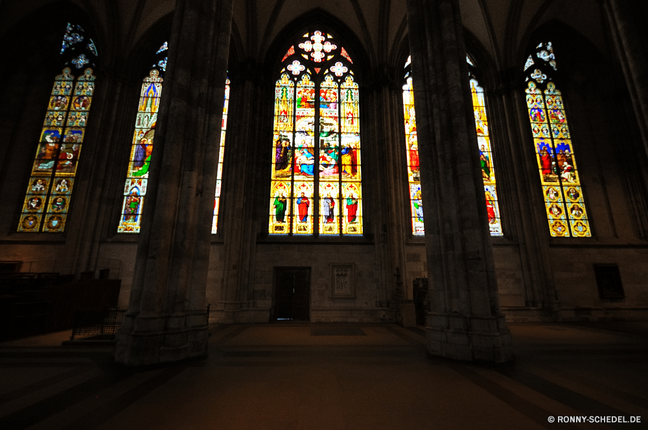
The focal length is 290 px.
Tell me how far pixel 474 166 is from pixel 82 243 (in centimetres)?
1308

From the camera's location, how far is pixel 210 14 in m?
6.27

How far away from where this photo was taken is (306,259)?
454 inches

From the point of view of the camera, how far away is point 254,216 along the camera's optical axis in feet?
38.0

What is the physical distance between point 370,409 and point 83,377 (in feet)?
12.5

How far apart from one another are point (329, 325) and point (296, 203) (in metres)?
4.99

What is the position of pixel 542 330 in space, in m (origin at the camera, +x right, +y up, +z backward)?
(6.44, -3.41, -8.63)

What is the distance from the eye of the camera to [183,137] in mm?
5559

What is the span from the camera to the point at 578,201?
1273 cm

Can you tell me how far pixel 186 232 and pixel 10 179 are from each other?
11718 mm

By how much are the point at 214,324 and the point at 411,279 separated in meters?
7.37

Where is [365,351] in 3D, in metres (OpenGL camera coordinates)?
(0.81, -2.67, -5.74)

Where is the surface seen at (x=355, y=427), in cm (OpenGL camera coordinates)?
(28, -187, -258)

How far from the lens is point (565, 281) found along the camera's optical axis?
11.7 metres

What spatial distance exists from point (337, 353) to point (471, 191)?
3.98 meters

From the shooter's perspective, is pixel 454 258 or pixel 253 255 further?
pixel 253 255

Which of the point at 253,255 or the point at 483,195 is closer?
the point at 483,195

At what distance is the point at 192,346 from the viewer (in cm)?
502

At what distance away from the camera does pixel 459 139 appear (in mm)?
5797

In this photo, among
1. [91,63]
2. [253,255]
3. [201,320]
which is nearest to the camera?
[201,320]

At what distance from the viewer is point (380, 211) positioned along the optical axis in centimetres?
1183

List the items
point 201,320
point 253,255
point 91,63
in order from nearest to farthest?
point 201,320 < point 253,255 < point 91,63

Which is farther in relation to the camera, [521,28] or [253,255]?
[521,28]
